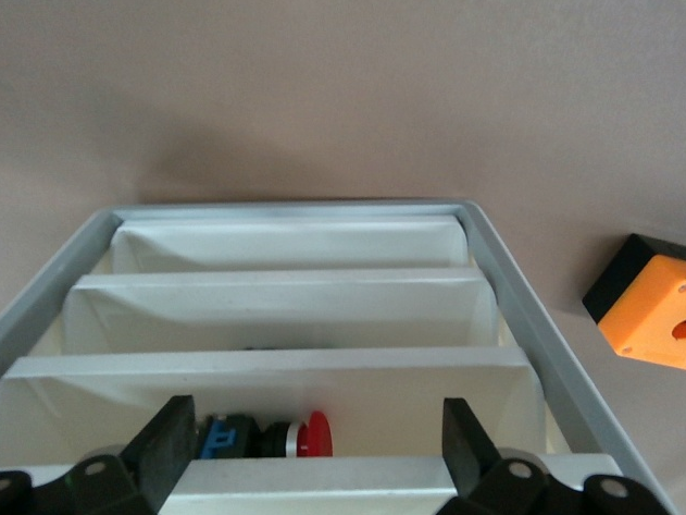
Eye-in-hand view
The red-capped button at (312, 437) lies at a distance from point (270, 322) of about 0.089 m.
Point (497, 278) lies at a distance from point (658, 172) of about 0.166 m.
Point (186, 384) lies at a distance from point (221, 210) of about 0.147 m.
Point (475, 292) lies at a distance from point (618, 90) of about 0.165 m.
